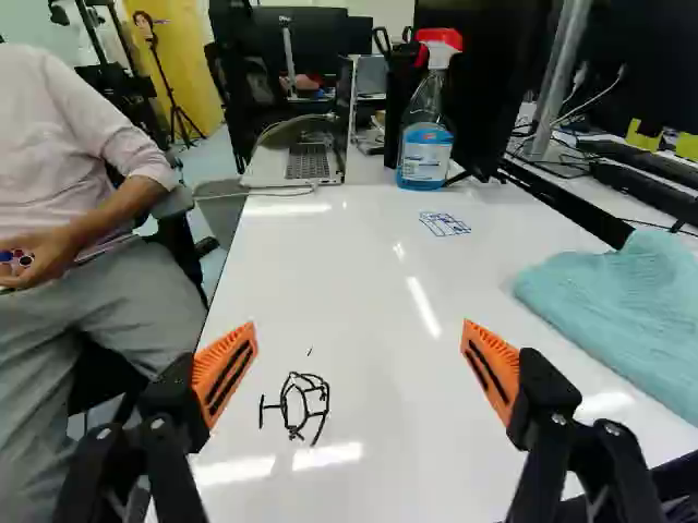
> Please report the distance between the lens and the spot at pixel x=345, y=393. (Unit: centimetres)
Its depth is about 22.0 cm.
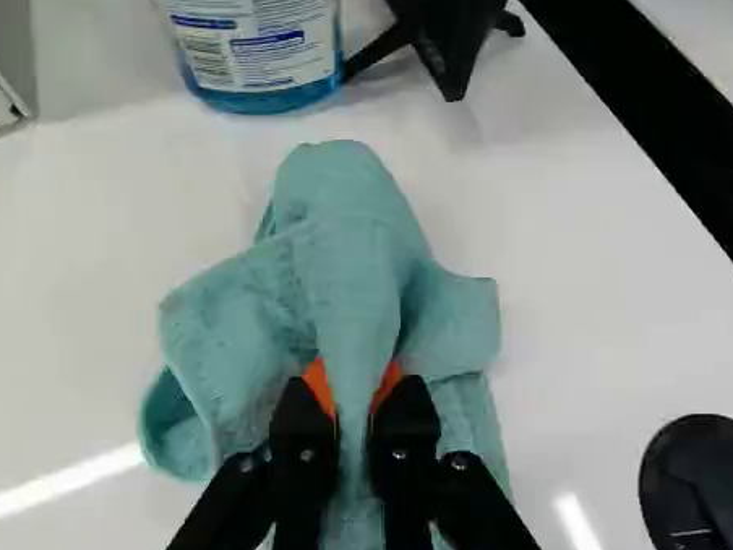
> Please report the distance between the lens and the spot at pixel x=184, y=262. (Unit: centimetres)
Its depth is about 23.3 cm.
